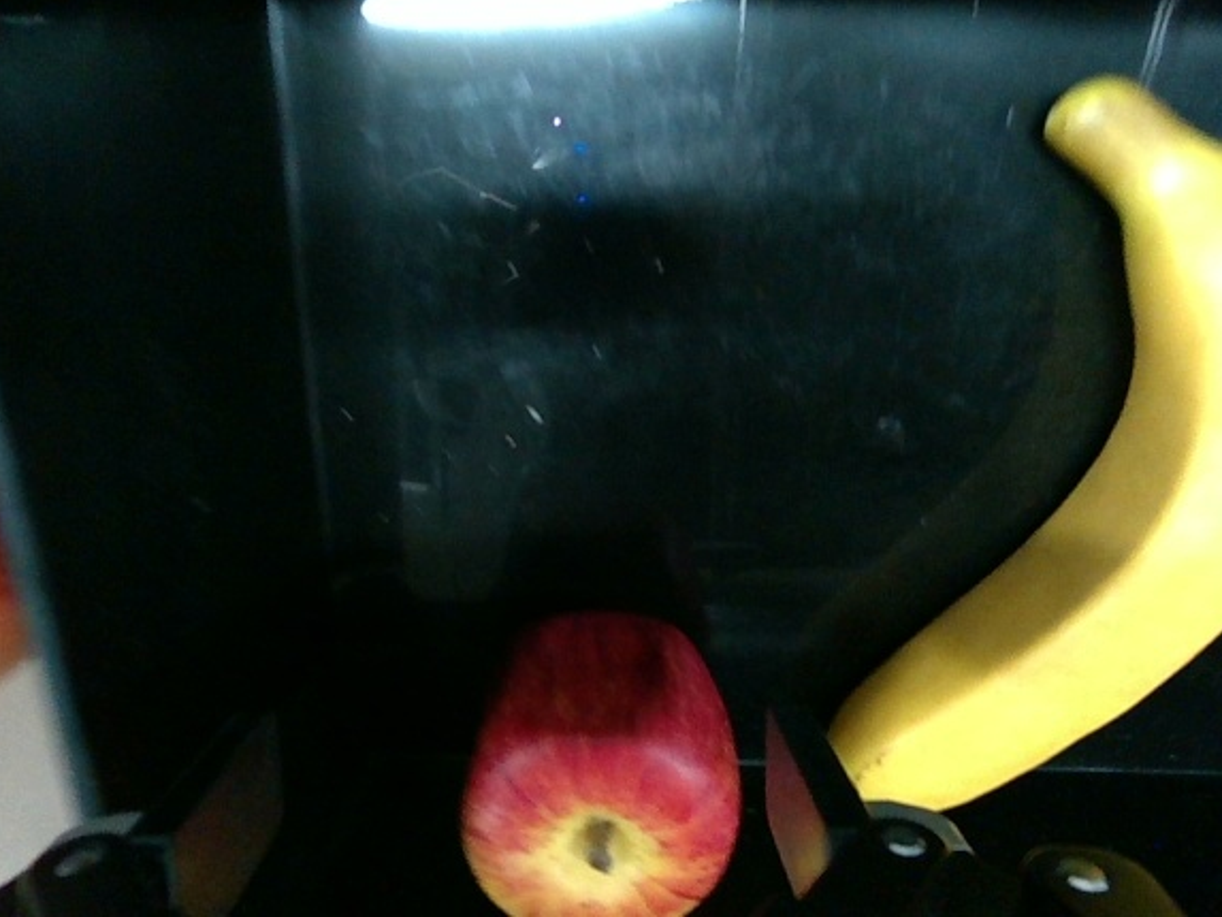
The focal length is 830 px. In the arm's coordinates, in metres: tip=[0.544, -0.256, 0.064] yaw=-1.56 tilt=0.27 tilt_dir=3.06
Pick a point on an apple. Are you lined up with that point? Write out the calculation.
Apple: at (598, 792)
Where the gripper would land: (547, 554)
Offset right in the image ≈ 0.013 m
Offset up in the image ≈ -0.023 m
Image right, in the arm's axes = (cos(yaw), sin(yaw)) = (cos(-1.56), sin(-1.56)) = (0.011, -1.000)
Image up, in the arm's axes = (-sin(yaw), cos(yaw)) = (1.000, 0.011)
Move = offset right * image right + offset up * image up = 0.013 * (0.011, -1.000) + (-0.023) * (1.000, 0.011) = (-0.023, -0.013) m
Target = tip + move = (0.544, -0.256) + (-0.023, -0.013) = (0.521, -0.269) m
Distance to move = sqrt((-0.023)^2 + (-0.013)^2) = 0.026 m
Lined up (within 0.02 m)? 0.026 >= 0.02, so no
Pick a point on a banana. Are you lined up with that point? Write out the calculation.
Banana: at (1086, 578)
Where the gripper would land: (547, 554)
Offset right in the image ≈ 0.131 m
Offset up in the image ≈ 0.007 m (measured in the arm's xy plane; from this camera angle, the point appears below the landing spot)
Image right, in the arm's axes = (cos(yaw), sin(yaw)) = (cos(-1.56), sin(-1.56)) = (0.011, -1.000)
Image up, in the arm's axes = (-sin(yaw), cos(yaw)) = (1.000, 0.011)
Move = offset right * image right + offset up * image up = 0.131 * (0.011, -1.000) + 0.007 * (1.000, 0.011) = (0.008, -0.131) m
Target = tip + move = (0.544, -0.256) + (0.008, -0.131) = (0.552, -0.387) m
Distance to move = sqrt(0.008^2 + (-0.131)^2) = 0.131 m
Lined up (within 0.02 m)? 0.131 >= 0.02, so no
